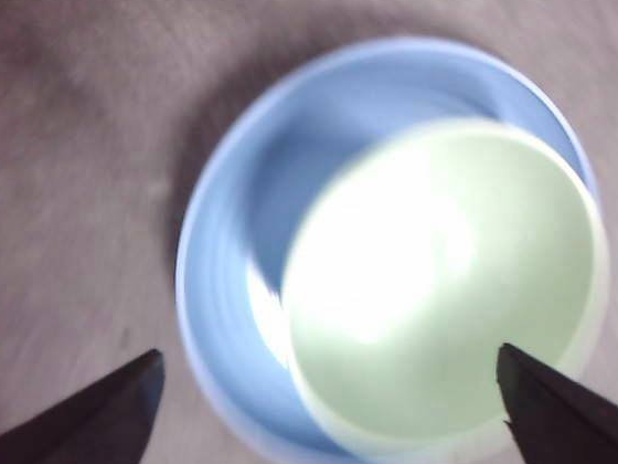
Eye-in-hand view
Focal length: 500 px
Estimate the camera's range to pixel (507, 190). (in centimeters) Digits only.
21.7

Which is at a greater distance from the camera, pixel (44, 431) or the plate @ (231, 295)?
plate @ (231, 295)

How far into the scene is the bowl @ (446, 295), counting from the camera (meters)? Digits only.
0.250

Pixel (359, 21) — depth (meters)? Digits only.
0.215

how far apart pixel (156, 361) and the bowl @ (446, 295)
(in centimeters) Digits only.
16.7

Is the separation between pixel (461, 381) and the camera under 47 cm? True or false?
True.

